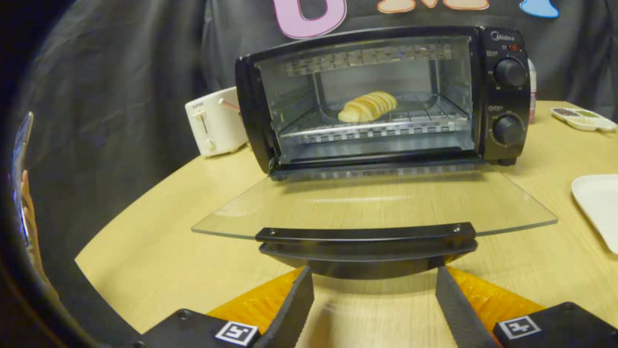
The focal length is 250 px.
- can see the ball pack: no
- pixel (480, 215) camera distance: 0.190 m
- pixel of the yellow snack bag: not in the image
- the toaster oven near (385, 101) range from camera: 0.310 m
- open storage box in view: no
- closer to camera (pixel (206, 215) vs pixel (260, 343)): pixel (260, 343)
